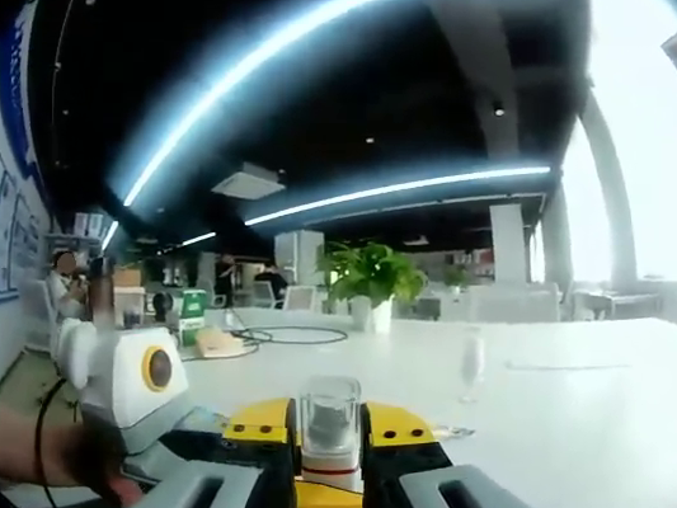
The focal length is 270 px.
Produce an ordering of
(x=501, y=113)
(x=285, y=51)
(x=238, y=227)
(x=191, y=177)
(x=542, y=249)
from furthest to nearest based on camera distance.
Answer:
(x=238, y=227) → (x=542, y=249) → (x=191, y=177) → (x=501, y=113) → (x=285, y=51)

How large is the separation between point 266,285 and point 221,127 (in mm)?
2270

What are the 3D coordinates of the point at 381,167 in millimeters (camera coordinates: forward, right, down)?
(3555, 589, -1203)

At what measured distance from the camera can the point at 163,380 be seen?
11.9cm

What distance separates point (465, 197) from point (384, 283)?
4.036m

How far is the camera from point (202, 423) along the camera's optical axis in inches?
5.32

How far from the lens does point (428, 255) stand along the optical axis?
5137mm

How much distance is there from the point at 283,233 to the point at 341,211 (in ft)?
4.758

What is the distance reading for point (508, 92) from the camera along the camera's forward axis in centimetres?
191.4

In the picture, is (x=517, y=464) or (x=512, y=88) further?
(x=512, y=88)

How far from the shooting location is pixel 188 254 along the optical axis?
5.096 metres

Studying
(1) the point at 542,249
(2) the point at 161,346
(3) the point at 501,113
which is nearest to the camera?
(2) the point at 161,346

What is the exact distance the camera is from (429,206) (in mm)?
4586

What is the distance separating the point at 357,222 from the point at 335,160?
206.7 centimetres

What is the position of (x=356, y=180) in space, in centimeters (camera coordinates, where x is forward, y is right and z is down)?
(393.5, 26.4, -109.4)

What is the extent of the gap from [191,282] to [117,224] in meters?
2.081

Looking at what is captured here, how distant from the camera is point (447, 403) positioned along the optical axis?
31.1 cm

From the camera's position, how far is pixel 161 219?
4615 mm

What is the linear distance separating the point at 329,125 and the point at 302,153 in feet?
2.133

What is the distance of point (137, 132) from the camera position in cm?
231.8

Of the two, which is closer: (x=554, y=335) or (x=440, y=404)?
(x=440, y=404)

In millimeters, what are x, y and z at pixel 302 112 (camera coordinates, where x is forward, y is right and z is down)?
(2575, -374, -1512)

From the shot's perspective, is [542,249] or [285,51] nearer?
[285,51]
